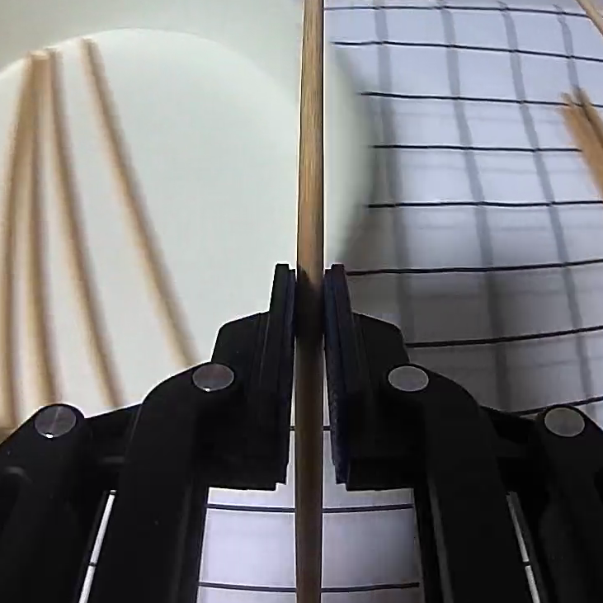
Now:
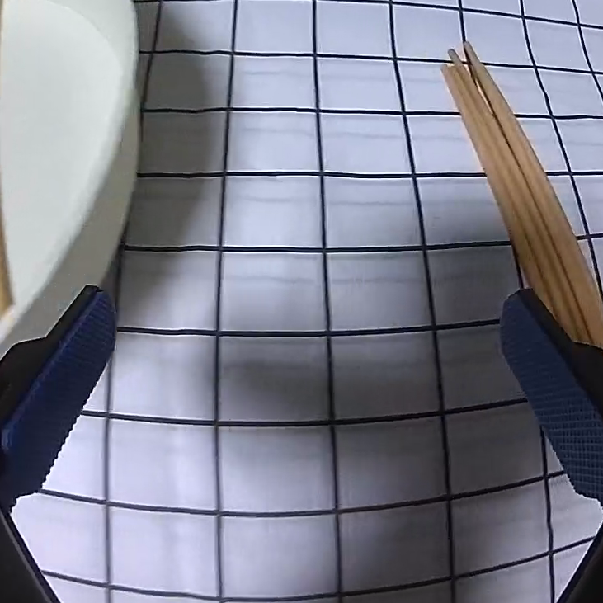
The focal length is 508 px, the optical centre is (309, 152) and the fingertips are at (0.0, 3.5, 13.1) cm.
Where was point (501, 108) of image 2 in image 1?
out of view
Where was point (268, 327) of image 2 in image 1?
[449, 337]
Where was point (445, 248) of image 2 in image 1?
[579, 265]
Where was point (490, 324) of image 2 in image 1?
out of view
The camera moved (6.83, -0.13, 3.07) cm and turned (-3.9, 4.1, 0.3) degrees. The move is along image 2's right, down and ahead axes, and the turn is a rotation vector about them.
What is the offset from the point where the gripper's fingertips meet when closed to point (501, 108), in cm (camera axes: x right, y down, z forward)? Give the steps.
In image 1: out of view, so can't triangulate
Depth by eye ≈ 26.9 cm
Right of the camera ≈ 10.7 cm
Down from the camera ≈ -2.4 cm
Offset = (right, down, depth) − fingertips = (10.7, -2.4, 26.9) − (0.0, 3.5, 13.1) = (10.7, -5.9, 13.8) cm
Between the fingers? no
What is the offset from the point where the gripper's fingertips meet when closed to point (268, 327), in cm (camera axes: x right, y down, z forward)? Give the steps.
In image 1: (449, 337)
Lens distortion: too large to triangulate
Depth by eye ≈ 20.7 cm
Right of the camera ≈ -1.7 cm
Down from the camera ≈ 7.5 cm
Offset = (right, down, depth) − fingertips = (-1.7, 7.5, 20.7) − (0.0, 3.5, 13.1) = (-1.7, 4.0, 7.6) cm
Between the fingers? no
